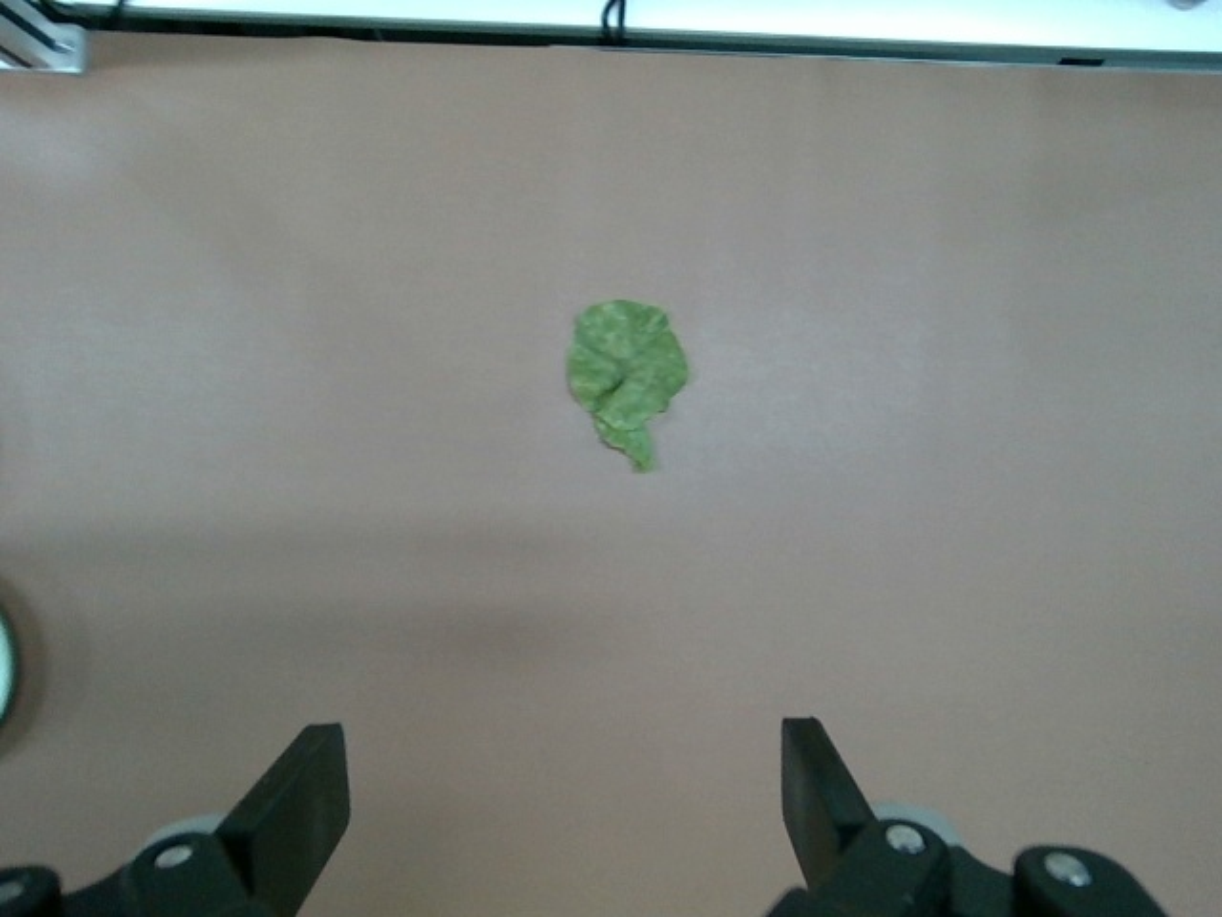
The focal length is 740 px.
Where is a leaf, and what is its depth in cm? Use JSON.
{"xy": [625, 354], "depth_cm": 63.9}
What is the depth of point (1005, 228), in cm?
63.2
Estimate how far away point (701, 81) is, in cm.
63.2
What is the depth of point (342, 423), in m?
0.64
